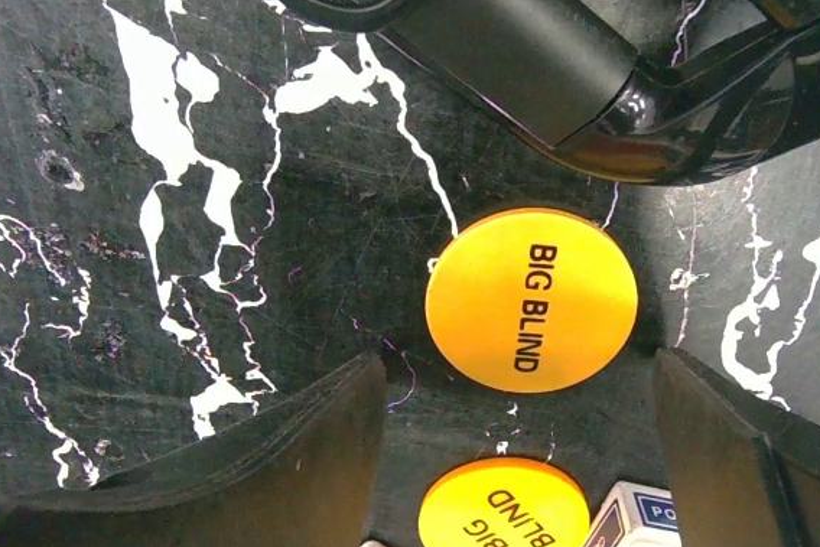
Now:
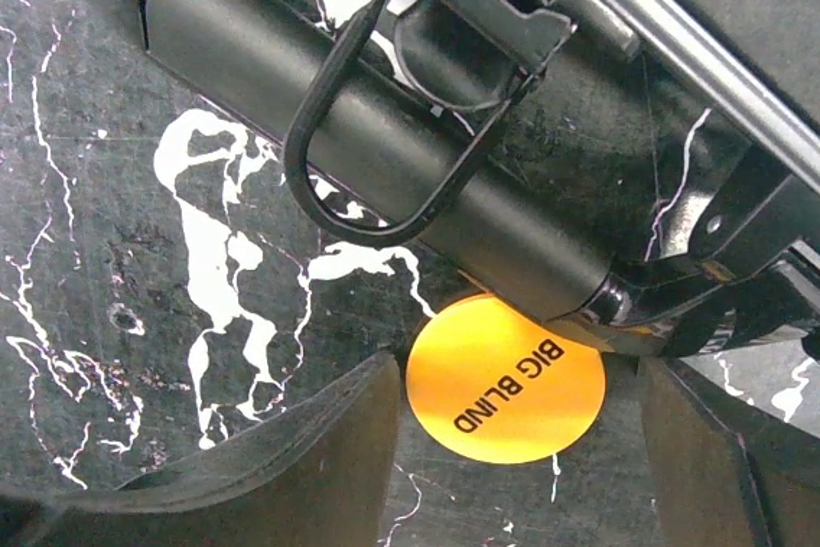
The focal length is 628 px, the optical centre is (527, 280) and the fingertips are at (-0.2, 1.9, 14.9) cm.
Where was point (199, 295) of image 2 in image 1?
[146, 136]
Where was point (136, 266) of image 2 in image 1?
[66, 100]
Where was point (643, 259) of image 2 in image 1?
[669, 65]
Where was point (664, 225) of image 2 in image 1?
[691, 34]
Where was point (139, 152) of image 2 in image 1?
out of view
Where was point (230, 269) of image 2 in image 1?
[181, 102]
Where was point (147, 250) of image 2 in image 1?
[78, 79]
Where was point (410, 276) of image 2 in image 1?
[396, 106]
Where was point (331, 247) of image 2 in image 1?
[301, 71]
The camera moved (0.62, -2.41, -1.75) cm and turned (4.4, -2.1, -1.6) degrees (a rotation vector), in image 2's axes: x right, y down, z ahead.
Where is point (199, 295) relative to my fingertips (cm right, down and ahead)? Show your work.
Match in image 1: (146, 136)
Lens distortion: small
Without the rotation = (146, 136) rotated by (-4.4, 2.1, 1.6) degrees = (185, 179)
Disparity in y = 179 - 295 = -116 px
Pixels from centre = 179 - 280 = -101 px
Depth = (focal length * move down - pixels from centre * move ahead) / disparity = (628 * (-2.41) - (-101) * (-1.75)) / (-116) = (-1513.48 - 176.75) / (-116) = -1690.23 / (-116) = 14.6 cm
Right of the camera = (x - centre x) * depth / focal length = (199 - 527) * 14.6 / 628 = -7.6 cm
Down from the camera = (y - centre y) * depth / focal length = (295 - 280) * 14.6 / 628 = 0.3 cm
Offset = (right, down, depth) - fingertips = (-7.6, 0.3, 14.6) - (-0.2, 1.9, 14.9) = (-7.4, -1.6, -0.3) cm
Between the fingers? no
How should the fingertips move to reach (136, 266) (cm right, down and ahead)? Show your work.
Match in image 1: (66, 100)
Lens distortion: small
Without the rotation = (66, 100) rotated by (-4.4, 2.1, 1.6) degrees = (113, 143)
Disparity in y = 143 - 266 = -123 px
Pixels from centre = 143 - 280 = -137 px
Depth = (focal length * move down - pixels from centre * move ahead) / disparity = (628 * (-2.41) - (-137) * (-1.75)) / (-123) = (-1513.48 - 239.75) / (-123) = -1753.23 / (-123) = 14.3 cm
Right of the camera: about -9.1 cm
Down from the camera: about -0.3 cm
Offset = (right, down, depth) - fingertips = (-9.1, -0.3, 14.3) - (-0.2, 1.9, 14.9) = (-8.9, -2.2, -0.6) cm
Between the fingers? no
